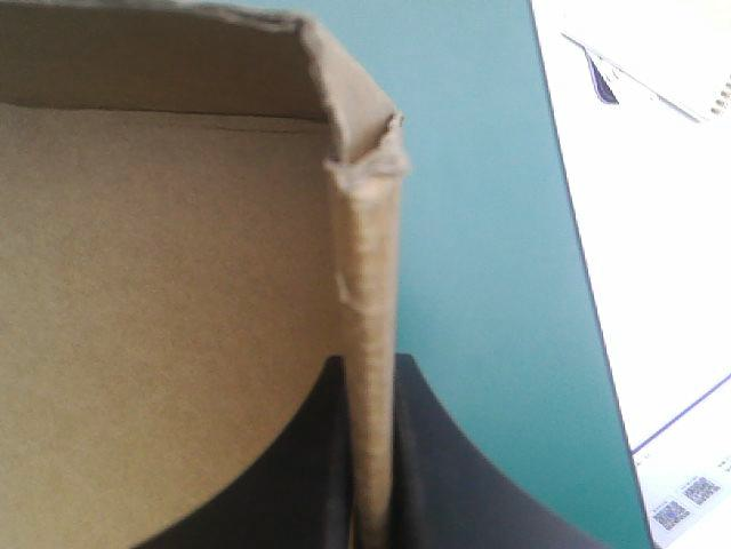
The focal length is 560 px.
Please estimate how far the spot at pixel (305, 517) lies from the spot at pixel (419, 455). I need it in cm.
Best guess: 2.2 centimetres.
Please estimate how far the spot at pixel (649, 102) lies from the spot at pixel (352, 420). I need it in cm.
Best guess: 33.1 centimetres.
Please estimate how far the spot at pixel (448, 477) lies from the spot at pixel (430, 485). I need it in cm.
Best guess: 0.4 centimetres.
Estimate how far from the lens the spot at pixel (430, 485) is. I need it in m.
It's roughly 0.073 metres from the lens.
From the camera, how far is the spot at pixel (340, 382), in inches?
Close to 4.1 inches.
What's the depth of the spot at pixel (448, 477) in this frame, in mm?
75 millimetres.
